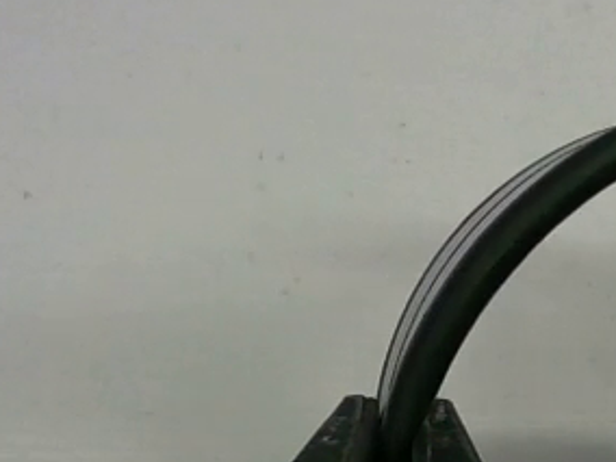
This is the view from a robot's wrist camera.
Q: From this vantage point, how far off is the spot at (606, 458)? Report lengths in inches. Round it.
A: ~11in
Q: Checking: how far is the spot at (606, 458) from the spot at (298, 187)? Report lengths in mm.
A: ~156mm
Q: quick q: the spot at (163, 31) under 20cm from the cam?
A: no
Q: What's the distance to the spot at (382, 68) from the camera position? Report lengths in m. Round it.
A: ~0.37m
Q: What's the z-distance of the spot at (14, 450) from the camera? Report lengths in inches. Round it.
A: ~11in
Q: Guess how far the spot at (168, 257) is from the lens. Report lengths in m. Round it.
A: ~0.32m
